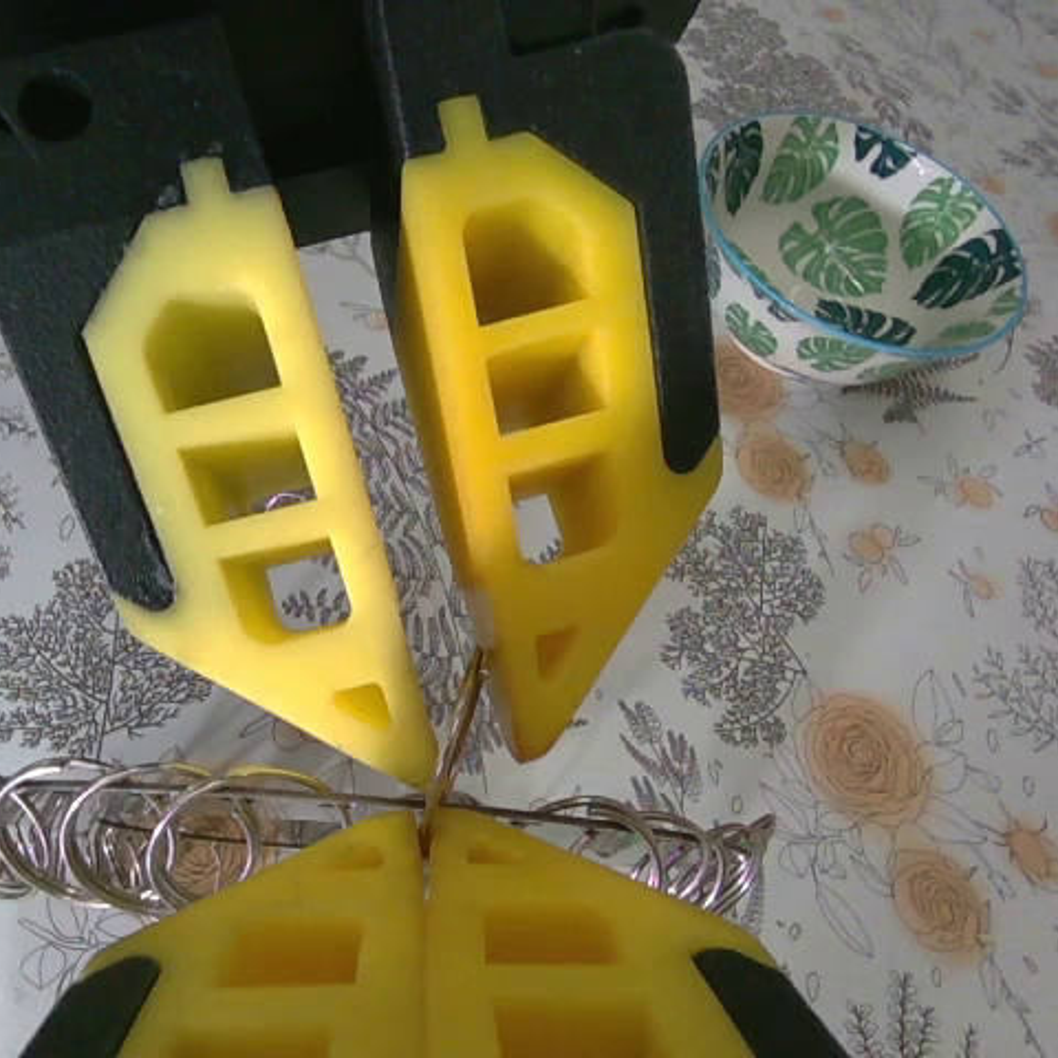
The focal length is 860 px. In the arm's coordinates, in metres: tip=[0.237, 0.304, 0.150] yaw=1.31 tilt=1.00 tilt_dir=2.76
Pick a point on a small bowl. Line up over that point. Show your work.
Small bowl: pixel (862, 265)
Where the gripper would land: (316, 966)
Offset right in the image ≈ 0.209 m
Offset up in the image ≈ 0.255 m
Image right, in the arm's axes = (cos(yaw), sin(yaw)) = (cos(1.31), sin(1.31)) = (0.258, 0.966)
Image up, in the arm's axes = (-sin(yaw), cos(yaw)) = (-0.966, 0.258)
Move = offset right × image right + offset up × image up = 0.209 × (0.258, 0.966) + 0.255 × (-0.966, 0.258) = (-0.192, 0.268) m
Goal = tip + move = (0.237, 0.304) + (-0.192, 0.268) = (0.045, 0.572) m
Length of the move = √((-0.192)² + 0.268²) = 0.330 m
Already lined up (within 0.02 m)? 0.330 ≥ 0.02, so no
